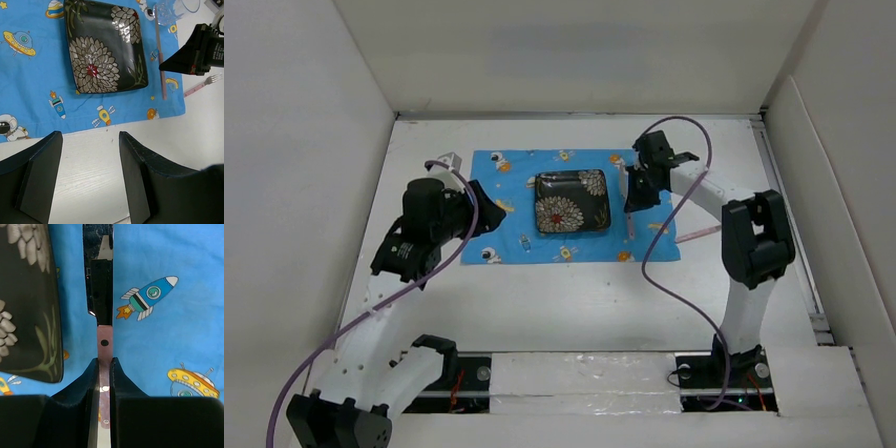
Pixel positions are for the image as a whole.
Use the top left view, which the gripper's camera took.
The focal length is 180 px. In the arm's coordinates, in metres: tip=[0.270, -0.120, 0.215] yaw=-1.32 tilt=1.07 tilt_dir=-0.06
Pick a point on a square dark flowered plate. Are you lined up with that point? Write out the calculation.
Square dark flowered plate: at (104, 44)
Where the gripper would land if lowered vertically: (37, 134)
Gap right in the picture ≈ 0.135 m
Gap up in the picture ≈ 0.194 m
Picture right, in the arm's axes = (cos(yaw), sin(yaw)) = (cos(-1.32), sin(-1.32)) = (0.248, -0.969)
Picture up, in the arm's axes = (-sin(yaw), cos(yaw)) = (0.969, 0.248)
Move = gap right * picture right + gap up * picture up = 0.135 * (0.248, -0.969) + 0.194 * (0.969, 0.248) = (0.221, -0.083) m
Target = tip + move = (0.270, -0.120) + (0.221, -0.083) = (0.491, -0.203) m
Length of the move = sqrt(0.221^2 + (-0.083)^2) = 0.236 m
Lined up (within 0.02 m)? 0.236 >= 0.02, so no
